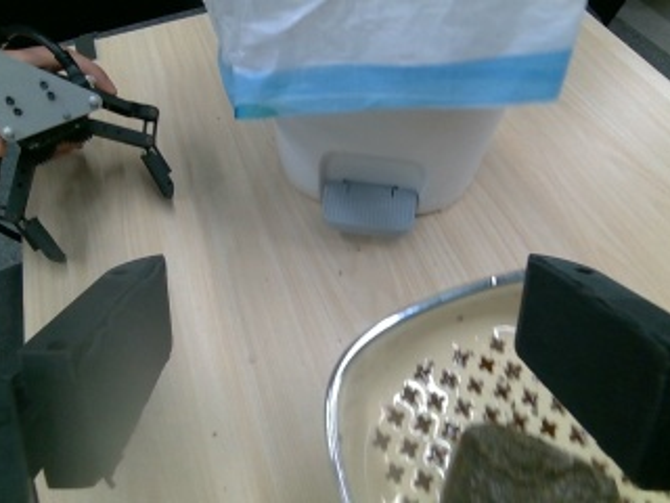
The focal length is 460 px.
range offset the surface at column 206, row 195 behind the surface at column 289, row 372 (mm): 75
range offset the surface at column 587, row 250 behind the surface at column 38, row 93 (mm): 92
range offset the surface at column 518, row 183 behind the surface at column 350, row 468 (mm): 221
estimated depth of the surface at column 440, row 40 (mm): 184
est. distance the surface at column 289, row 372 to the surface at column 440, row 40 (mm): 214
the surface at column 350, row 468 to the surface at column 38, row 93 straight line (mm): 273
